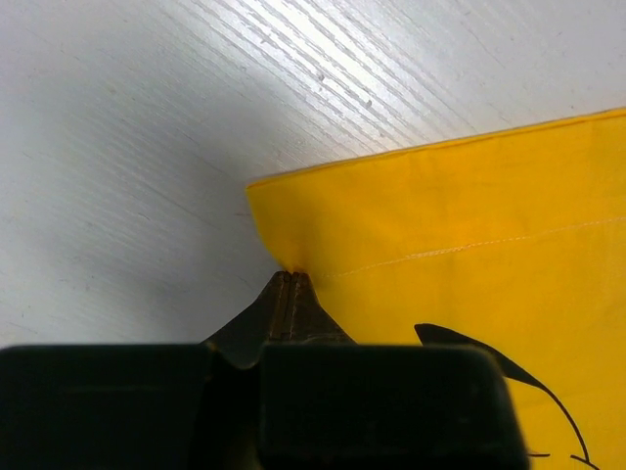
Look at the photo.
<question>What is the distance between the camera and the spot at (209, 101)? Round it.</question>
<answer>12 cm</answer>
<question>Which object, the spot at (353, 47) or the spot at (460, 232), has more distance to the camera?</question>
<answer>the spot at (460, 232)</answer>
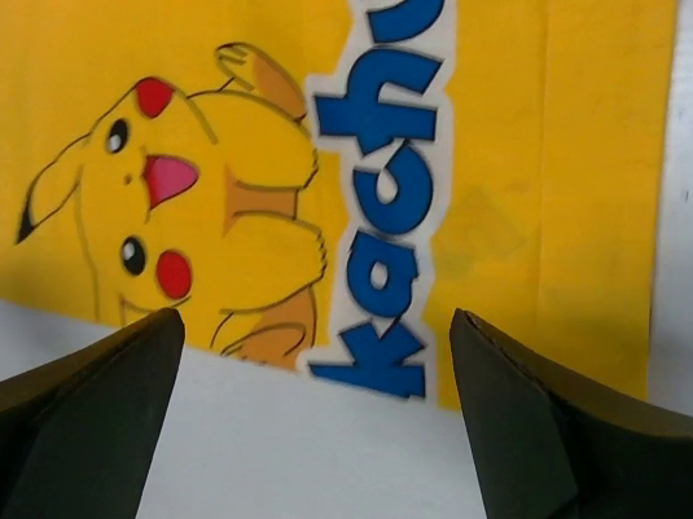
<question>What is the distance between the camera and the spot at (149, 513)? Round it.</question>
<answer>41 cm</answer>
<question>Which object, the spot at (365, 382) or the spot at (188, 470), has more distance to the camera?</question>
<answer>the spot at (188, 470)</answer>
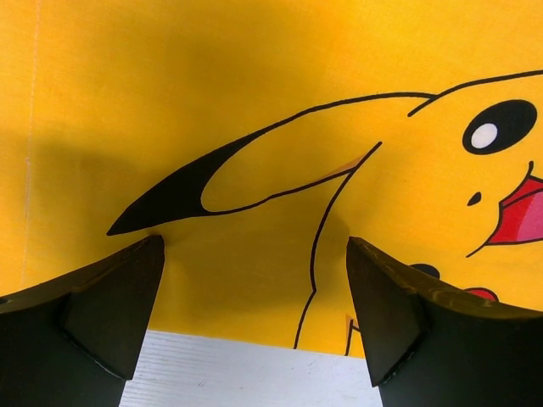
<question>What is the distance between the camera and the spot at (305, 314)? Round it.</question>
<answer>18 cm</answer>
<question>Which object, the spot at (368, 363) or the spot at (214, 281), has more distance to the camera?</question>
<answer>the spot at (214, 281)</answer>
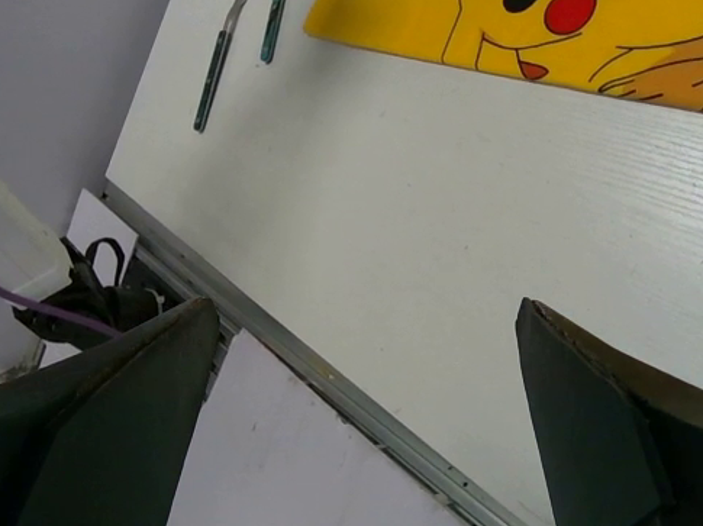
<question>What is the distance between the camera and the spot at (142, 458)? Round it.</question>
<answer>11 cm</answer>
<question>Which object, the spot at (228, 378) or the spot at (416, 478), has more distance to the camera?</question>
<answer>the spot at (228, 378)</answer>
